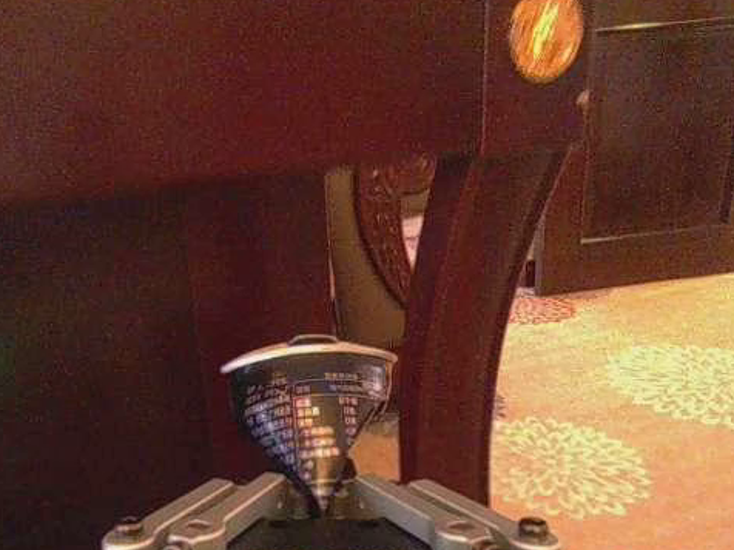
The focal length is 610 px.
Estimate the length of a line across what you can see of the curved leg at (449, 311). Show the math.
Physical span: about 7.3 cm
Edge pixels: (409, 303), (506, 323)
Apparent span = sqrt((506 - 409)^2 + (323 - 303)^2) = 99 px
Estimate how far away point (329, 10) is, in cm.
27.4
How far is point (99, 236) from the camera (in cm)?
66.1
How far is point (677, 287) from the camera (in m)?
1.962
